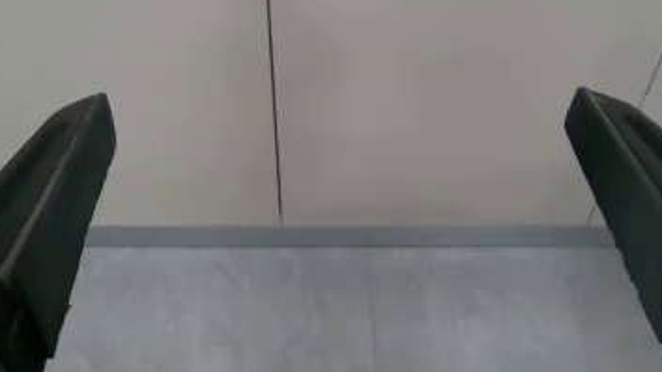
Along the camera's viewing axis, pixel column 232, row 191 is 743 millimeters out.
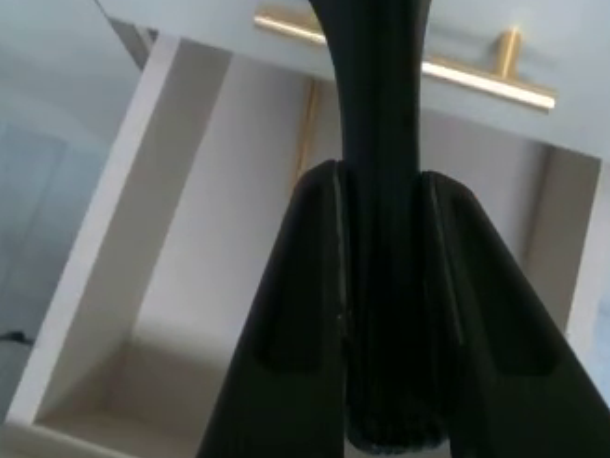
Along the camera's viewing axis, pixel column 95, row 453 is 405 millimeters out.
